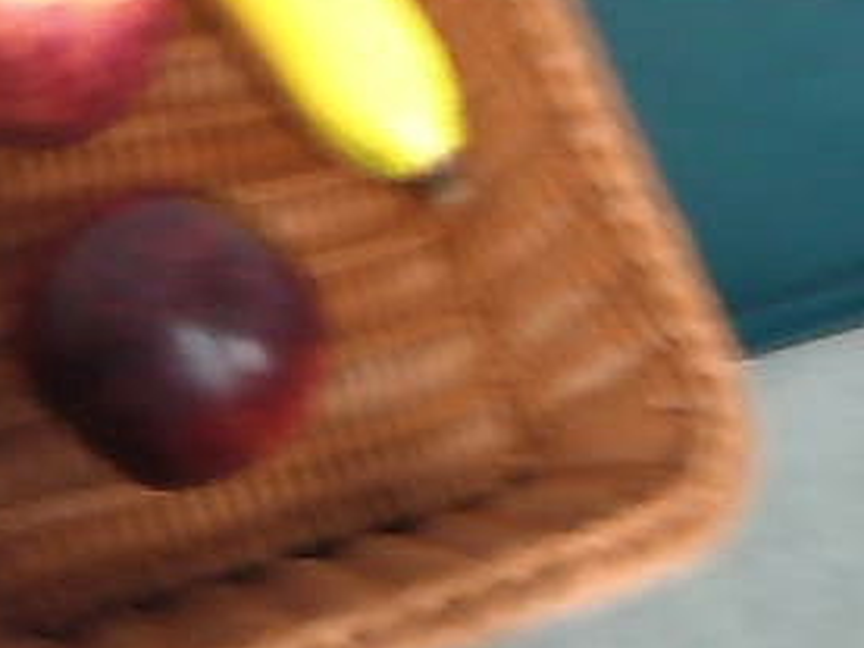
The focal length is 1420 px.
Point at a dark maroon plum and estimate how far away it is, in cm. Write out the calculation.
Position in the image: (173, 333)
Edge pixels: (71, 236), (279, 444)
Span in pixels = √((279 − 71)² + (444 − 236)²) = 294 px
Real span ≈ 5.7 cm
Distance from the camera = focal length × real span / span in pixels = 1420 × 5.7 / 294 = 27.5 cm
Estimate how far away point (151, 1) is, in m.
0.304
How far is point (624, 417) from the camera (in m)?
0.324
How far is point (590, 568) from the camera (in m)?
0.289
